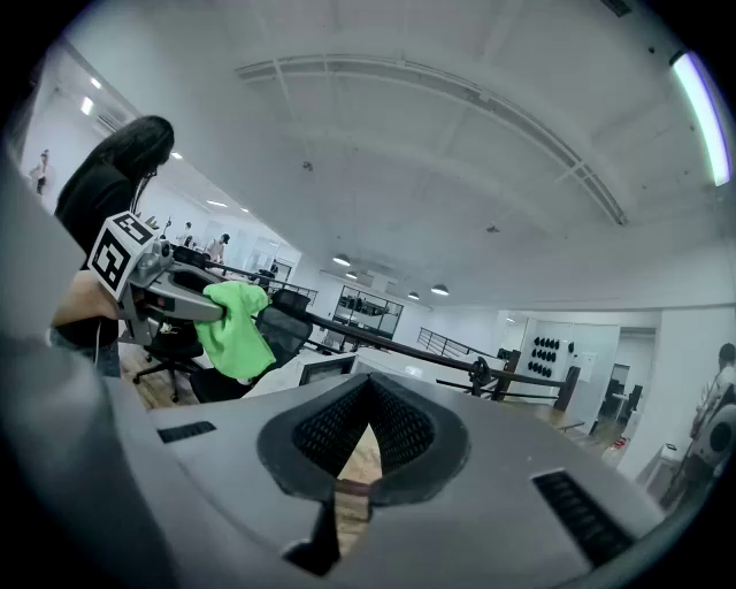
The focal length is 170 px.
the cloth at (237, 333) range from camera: 18.2 centimetres.
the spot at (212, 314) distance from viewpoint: 17.0 centimetres.
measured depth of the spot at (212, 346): 16.6 centimetres.
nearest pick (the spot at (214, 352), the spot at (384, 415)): The spot at (384, 415).
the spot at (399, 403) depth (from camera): 7.4 centimetres.
